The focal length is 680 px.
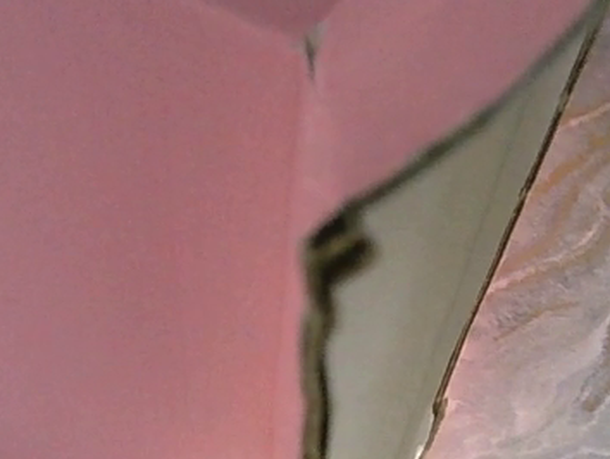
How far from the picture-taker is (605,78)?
10.0 cm

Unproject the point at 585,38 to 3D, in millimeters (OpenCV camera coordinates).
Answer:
(39, -26, 98)

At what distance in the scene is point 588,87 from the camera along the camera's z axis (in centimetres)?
10.1

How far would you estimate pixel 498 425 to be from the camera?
0.143 meters

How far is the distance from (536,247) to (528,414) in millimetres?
41

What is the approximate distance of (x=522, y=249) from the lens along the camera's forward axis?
11.9 centimetres

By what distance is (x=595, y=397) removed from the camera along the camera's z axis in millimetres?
128

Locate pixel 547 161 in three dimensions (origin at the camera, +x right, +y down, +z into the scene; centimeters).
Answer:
(3.8, -1.1, 11.0)

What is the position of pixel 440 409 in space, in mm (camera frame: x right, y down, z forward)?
(30, 40, 147)

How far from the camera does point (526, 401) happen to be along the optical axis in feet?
0.446

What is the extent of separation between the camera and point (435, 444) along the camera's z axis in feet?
0.506

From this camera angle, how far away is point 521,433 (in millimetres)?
141

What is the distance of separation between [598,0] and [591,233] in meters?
0.036

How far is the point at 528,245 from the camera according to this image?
11.8 cm
